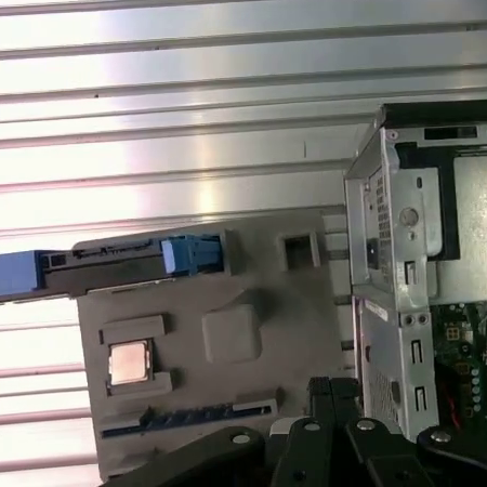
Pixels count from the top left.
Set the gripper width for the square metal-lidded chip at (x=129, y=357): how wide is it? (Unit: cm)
3.3 cm.
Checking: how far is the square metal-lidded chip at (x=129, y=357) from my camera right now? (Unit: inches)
13.9 in.
